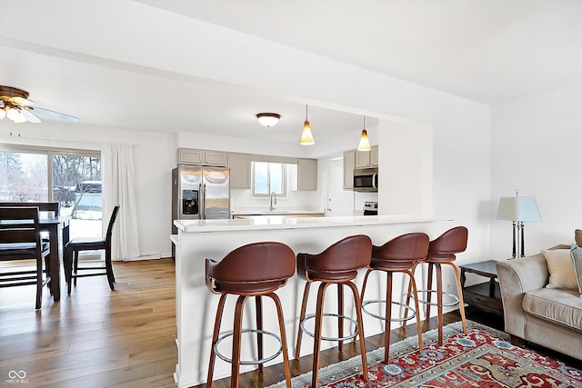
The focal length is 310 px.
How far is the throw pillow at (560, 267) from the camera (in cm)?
250.2
